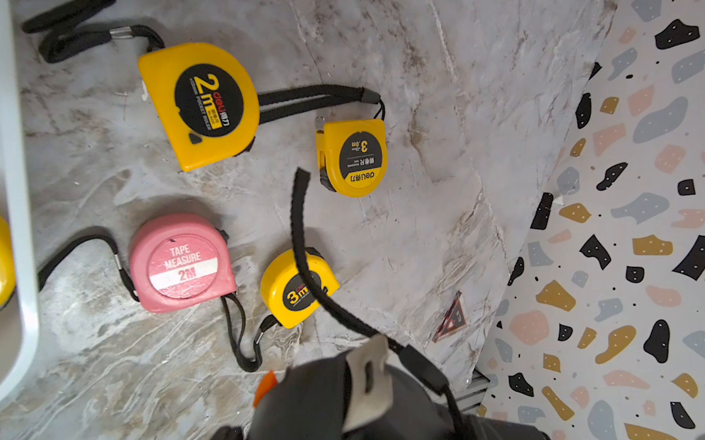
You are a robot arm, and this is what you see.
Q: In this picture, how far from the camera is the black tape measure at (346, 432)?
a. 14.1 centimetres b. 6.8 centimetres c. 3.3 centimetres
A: b
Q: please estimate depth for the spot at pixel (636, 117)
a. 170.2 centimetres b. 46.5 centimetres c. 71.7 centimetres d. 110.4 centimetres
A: b
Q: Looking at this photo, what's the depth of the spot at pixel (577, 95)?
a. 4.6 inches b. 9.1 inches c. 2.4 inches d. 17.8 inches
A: d
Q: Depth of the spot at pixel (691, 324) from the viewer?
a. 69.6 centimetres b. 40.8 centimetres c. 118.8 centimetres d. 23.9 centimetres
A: b
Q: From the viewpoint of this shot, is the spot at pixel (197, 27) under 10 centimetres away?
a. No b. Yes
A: a
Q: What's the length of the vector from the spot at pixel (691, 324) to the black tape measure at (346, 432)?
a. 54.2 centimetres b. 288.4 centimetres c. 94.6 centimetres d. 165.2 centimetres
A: a
